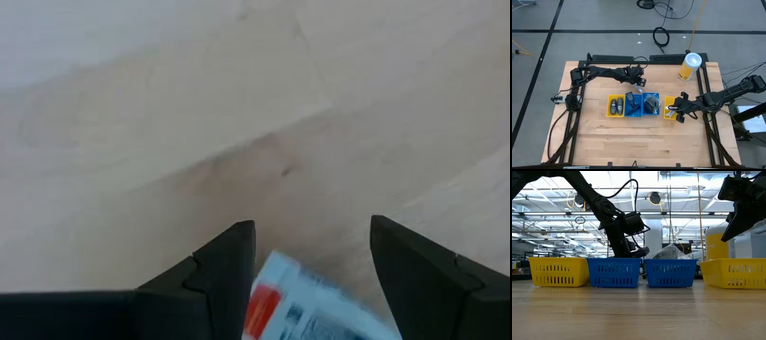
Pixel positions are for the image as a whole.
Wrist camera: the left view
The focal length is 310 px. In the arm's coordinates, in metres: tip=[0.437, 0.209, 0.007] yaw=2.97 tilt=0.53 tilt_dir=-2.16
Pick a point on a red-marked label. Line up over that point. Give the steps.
Red-marked label: pixel (299, 304)
Where the gripper would land: (306, 225)
Gap right in the picture ≈ -0.003 m
Gap up in the picture ≈ -0.028 m
Picture right, in the arm's axes = (cos(yaw), sin(yaw)) = (cos(2.97), sin(2.97)) = (-0.985, 0.171)
Picture up, in the arm's axes = (-sin(yaw), cos(yaw)) = (-0.171, -0.985)
Move = gap right · picture right + gap up · picture up = -0.003 · (-0.985, 0.171) + (-0.028) · (-0.171, -0.985) = (0.008, 0.027) m
New position = tip + move = (0.437, 0.209) + (0.008, 0.027) = (0.445, 0.236) m
Length of the move = √(0.008² + 0.027²) = 0.028 m
Lined up before moving (within 0.02 m)? 0.028 ≥ 0.02, so no
